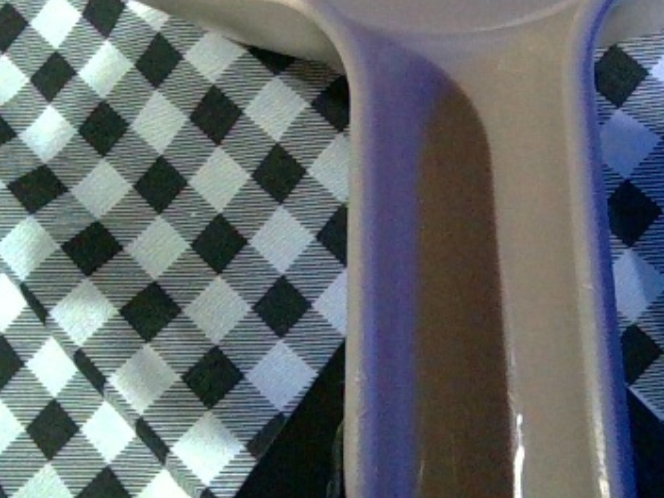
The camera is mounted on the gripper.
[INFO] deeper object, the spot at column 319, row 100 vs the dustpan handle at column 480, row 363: The spot at column 319, row 100.
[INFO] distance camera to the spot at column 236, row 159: 169 mm.
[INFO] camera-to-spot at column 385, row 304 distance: 83 mm.
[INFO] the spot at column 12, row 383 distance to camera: 181 mm.
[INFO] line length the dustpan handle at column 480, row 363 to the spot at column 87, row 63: 134 mm.
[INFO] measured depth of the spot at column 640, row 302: 146 mm.
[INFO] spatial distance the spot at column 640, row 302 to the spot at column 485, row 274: 70 mm.
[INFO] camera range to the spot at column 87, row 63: 183 mm.
